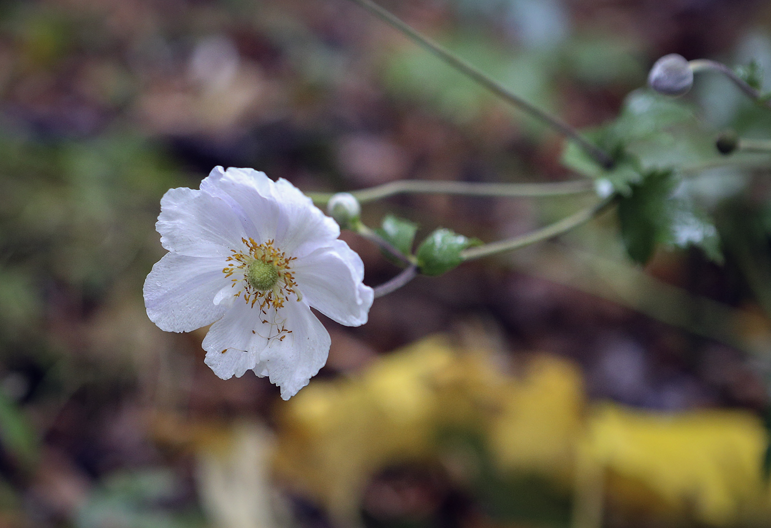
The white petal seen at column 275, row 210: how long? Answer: 0.033 m
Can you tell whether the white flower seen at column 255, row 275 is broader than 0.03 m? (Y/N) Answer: Y
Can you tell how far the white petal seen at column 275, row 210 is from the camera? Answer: 0.223 m
